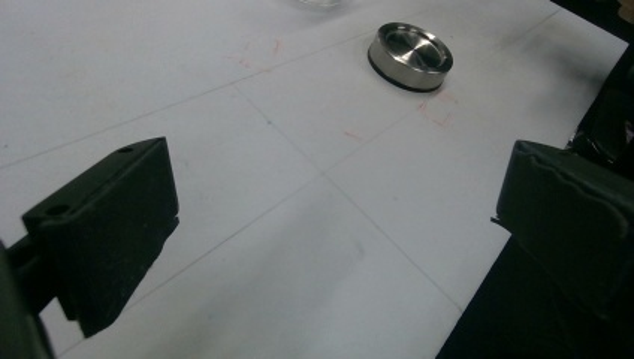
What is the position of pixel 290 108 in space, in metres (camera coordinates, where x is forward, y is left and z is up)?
(0.220, 0.017, 0.048)

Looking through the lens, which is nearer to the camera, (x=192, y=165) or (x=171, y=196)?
(x=171, y=196)

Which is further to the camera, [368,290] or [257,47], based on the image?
[257,47]

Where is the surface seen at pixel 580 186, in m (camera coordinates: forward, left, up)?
(0.067, -0.055, -0.002)

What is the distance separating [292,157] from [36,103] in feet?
0.456

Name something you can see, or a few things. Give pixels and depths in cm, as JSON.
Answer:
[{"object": "lid", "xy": [410, 56], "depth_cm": 26.7}]

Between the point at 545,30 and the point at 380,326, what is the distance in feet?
1.574

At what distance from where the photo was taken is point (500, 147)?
10.15 inches

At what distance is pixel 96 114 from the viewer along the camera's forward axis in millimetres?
176

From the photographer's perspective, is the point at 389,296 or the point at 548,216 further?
the point at 389,296

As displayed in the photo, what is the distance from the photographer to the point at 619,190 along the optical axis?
0.063m

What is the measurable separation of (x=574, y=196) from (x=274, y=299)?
0.118 m

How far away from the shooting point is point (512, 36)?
39.3 centimetres

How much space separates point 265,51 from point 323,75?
49 mm

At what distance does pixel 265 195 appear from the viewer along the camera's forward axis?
176mm

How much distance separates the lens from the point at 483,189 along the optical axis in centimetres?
22.4

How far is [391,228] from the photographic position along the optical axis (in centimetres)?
18.5

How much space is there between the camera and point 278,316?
0.141 m
